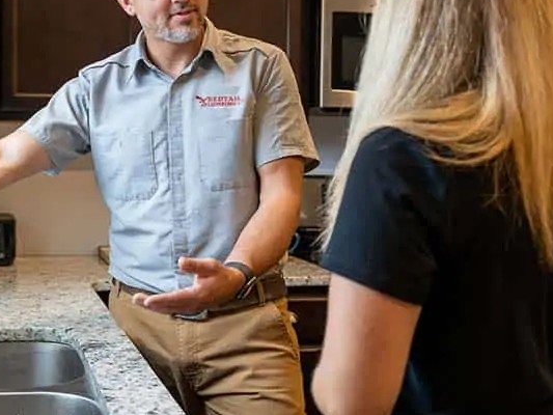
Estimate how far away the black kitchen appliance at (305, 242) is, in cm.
298.4
